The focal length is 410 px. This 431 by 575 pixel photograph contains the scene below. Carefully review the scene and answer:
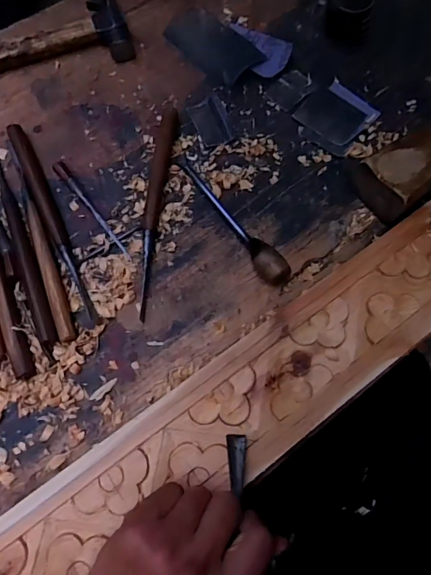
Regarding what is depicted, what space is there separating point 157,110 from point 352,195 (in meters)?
0.249

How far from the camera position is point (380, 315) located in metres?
0.378

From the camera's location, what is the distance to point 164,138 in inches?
18.13

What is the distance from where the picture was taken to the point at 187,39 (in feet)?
1.728

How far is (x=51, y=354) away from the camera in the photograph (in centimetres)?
38.9

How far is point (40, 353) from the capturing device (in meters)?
0.388

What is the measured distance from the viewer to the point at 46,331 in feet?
1.267

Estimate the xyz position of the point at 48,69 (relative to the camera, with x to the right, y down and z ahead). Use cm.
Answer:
(-20.7, -27.1, 50.9)

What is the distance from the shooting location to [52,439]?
36.8cm

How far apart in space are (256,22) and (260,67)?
0.091 m

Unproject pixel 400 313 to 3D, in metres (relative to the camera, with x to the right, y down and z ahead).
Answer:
(0.173, 0.024, 0.381)

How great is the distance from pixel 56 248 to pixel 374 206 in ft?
1.108

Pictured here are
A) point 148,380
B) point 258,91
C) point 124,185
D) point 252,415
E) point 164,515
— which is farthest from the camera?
point 258,91

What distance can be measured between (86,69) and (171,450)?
459mm

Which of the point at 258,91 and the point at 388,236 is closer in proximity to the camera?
the point at 388,236

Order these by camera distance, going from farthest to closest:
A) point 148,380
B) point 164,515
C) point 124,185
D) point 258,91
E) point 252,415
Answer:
point 258,91 → point 124,185 → point 148,380 → point 252,415 → point 164,515

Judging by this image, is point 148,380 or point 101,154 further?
point 101,154

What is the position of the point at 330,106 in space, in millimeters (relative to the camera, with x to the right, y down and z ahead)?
(139, -220, 494)

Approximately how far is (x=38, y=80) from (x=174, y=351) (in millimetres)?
379

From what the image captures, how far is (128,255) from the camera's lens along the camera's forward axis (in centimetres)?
42.5

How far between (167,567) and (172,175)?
1.198ft

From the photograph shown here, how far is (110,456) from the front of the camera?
0.338 metres
